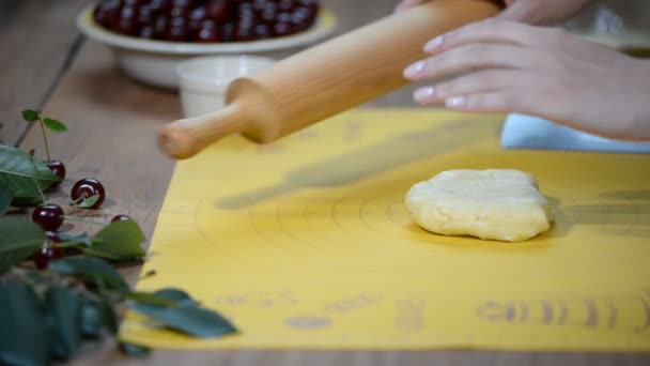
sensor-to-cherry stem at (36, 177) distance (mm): 987
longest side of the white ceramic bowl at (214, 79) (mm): 82
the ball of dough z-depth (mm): 950
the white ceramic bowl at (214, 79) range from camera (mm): 1172
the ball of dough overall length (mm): 99
